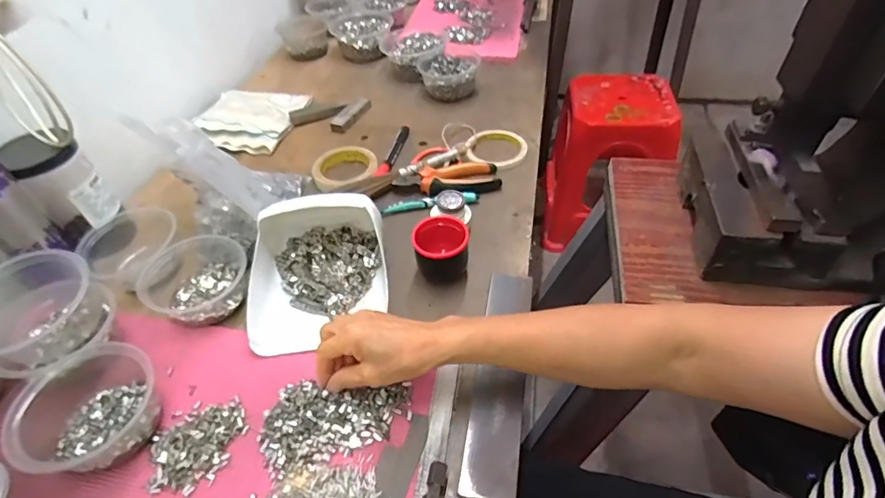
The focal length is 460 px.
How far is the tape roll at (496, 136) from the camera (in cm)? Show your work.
Edges: (467, 139), (525, 157)
True size across the view: about 9.6 cm
Apparent size = sqrt((525 - 467)^2 + (157 - 139)^2) = 61 px
Depth = focal length * true size / apparent size = 460 * 9.6 / 61 = 72.4 cm
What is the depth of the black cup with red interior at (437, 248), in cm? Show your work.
Edges: (442, 214), (442, 284)
True size across the view: about 8.4 cm
Apparent size = 284 - 214 = 70 px
Depth = focal length * true size / apparent size = 460 * 8.4 / 70 = 55.2 cm
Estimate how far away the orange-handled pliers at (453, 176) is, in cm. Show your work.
Edges: (416, 178), (498, 178)
True size across the view: about 11.9 cm
Apparent size = 498 - 416 = 82 px
Depth = focal length * true size / apparent size = 460 * 11.9 / 82 = 66.8 cm
